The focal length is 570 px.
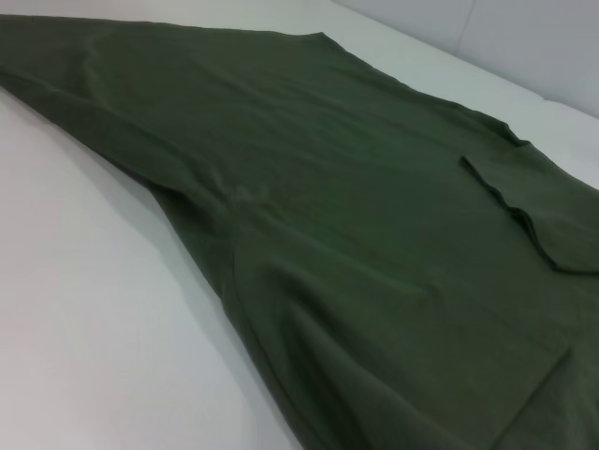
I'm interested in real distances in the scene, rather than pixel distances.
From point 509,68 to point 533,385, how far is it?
31.68 inches

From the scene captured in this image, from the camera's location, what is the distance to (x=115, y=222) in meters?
0.327

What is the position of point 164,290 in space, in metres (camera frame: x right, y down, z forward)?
(-0.065, 0.031, 0.288)

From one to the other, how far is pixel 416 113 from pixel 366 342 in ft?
1.418

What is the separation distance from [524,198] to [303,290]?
284 millimetres

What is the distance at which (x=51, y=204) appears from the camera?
32.8cm

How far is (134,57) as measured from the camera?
0.583 meters

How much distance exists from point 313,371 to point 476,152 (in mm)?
392

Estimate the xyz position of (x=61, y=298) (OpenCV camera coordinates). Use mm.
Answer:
(-107, 32, 265)

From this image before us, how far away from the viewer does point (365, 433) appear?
0.787ft

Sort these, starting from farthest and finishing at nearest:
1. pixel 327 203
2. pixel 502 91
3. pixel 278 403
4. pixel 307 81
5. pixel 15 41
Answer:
pixel 502 91, pixel 307 81, pixel 15 41, pixel 327 203, pixel 278 403

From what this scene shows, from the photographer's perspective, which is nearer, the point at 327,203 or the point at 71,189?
the point at 71,189

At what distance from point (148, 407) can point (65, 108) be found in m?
0.292

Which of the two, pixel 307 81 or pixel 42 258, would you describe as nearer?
pixel 42 258

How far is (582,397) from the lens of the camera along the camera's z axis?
29.3 cm

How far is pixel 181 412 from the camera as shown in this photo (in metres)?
0.228

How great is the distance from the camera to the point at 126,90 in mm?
501

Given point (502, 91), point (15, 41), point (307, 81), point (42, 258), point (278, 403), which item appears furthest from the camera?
point (502, 91)

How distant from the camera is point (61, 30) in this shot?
60.5 cm

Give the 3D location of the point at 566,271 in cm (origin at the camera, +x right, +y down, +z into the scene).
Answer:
(19.3, 3.0, 40.7)

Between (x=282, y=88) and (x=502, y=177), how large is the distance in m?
0.244

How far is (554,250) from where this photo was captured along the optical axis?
426 millimetres

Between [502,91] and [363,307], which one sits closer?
[363,307]
